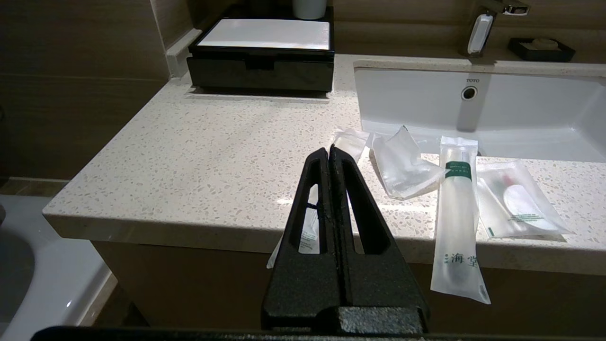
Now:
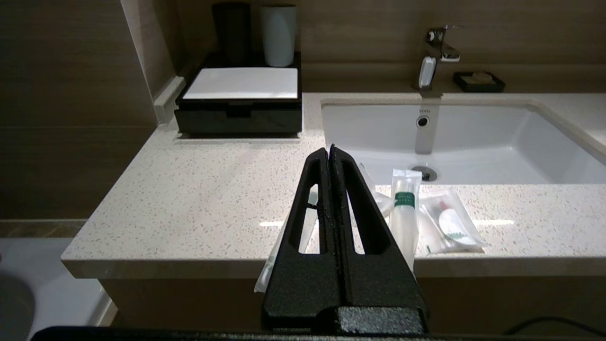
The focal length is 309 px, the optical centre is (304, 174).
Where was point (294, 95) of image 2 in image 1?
[325, 47]
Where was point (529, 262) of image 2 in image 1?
out of view
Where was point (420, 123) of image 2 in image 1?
[466, 95]
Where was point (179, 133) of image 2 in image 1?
[192, 88]
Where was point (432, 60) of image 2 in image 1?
[489, 19]
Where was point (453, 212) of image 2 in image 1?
[521, 189]
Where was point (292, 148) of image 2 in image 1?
[319, 108]
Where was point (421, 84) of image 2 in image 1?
[471, 48]
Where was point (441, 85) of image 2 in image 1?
[494, 53]
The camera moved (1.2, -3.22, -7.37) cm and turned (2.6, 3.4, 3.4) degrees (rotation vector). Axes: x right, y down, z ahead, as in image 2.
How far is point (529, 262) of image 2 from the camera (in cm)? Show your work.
Match in image 1: out of view, so can't triangulate
Depth ≈ 36.1 cm
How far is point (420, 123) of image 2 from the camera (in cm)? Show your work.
Match in image 1: (466, 95)
Lens distortion: small
Corrected for the turn = (466, 95) rotated by (-2.6, -3.4, -3.4) degrees = (437, 103)
Disparity in y = 103 − 123 = -20 px
Pixels from centre = 103 − 174 = -71 px
Depth = (focal length × move down − pixels from centre × move ahead) / disparity = (309 × (-3.22) − (-71) × (-7.37)) / (-20) = (-994.98 − 523.27) / (-20) = -1518.25 / (-20) = 75.9 cm
